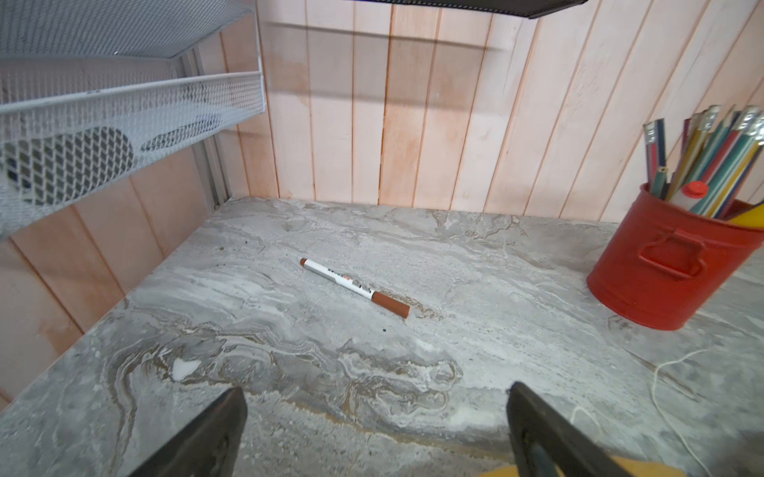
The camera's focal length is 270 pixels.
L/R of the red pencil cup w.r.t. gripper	right
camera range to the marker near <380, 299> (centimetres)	27.7
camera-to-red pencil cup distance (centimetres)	24.2
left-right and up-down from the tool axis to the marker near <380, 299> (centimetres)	0.5 to the right, 8.5 down
